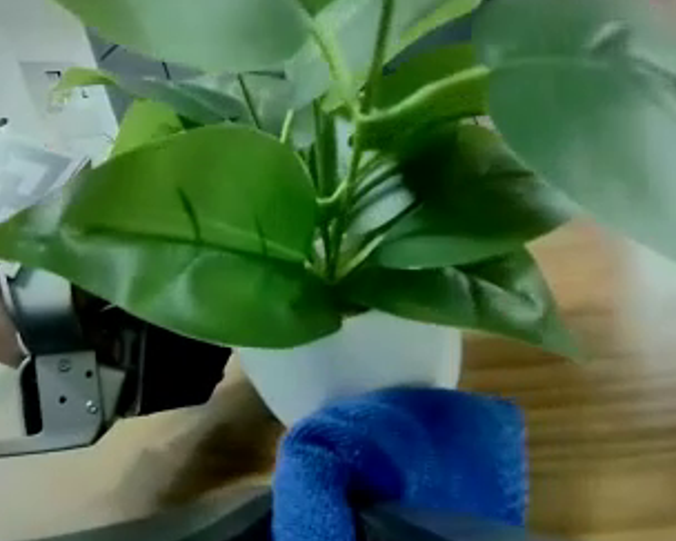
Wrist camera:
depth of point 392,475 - 3.6 inches
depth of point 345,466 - 3.4 inches
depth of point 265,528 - 3.0 inches
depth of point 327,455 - 3.5 inches
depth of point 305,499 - 3.2 inches
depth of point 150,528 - 2.4 inches
